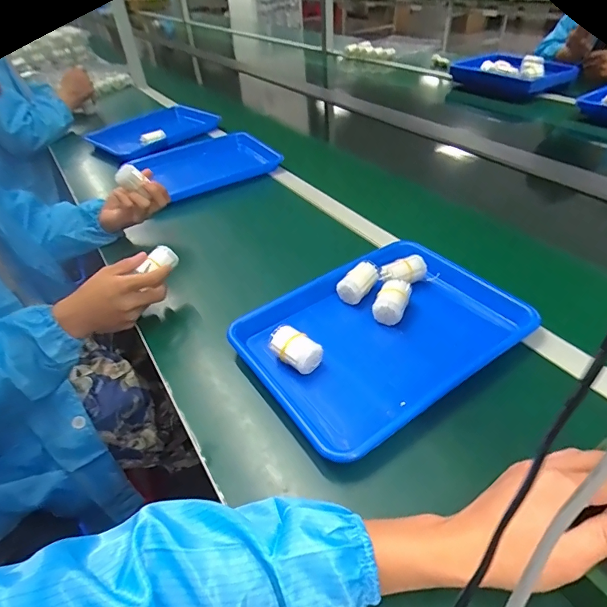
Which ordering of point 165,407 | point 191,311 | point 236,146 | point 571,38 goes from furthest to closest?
point 571,38
point 236,146
point 165,407
point 191,311

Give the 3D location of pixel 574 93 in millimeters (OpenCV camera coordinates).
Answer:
(892, -691, 1395)

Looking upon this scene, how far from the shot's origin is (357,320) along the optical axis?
59.0cm

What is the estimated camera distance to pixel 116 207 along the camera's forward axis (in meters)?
0.75

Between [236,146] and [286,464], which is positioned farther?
[236,146]

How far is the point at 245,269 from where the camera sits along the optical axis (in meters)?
1.13

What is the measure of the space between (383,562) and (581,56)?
5.456 feet

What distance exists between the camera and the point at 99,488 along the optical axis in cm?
74.5

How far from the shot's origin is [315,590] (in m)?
0.28

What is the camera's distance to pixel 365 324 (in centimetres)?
58.4

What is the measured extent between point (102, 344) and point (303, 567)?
0.70 meters

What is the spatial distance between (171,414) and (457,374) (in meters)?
0.52

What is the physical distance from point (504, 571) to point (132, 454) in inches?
24.72

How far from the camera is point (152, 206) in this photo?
0.75 m

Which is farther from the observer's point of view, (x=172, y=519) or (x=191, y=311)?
(x=191, y=311)

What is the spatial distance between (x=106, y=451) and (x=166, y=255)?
0.36 meters

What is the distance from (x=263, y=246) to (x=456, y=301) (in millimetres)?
644

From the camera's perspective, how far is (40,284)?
2.568 ft

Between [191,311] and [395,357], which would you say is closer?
[395,357]

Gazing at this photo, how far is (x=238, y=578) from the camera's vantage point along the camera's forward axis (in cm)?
29.1

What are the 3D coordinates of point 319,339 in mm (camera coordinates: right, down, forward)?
(21, 47, 562)

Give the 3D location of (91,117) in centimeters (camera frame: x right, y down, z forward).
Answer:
(-71.3, -62.7, 143.2)

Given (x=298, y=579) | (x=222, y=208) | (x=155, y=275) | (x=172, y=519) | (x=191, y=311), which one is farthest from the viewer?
(x=222, y=208)
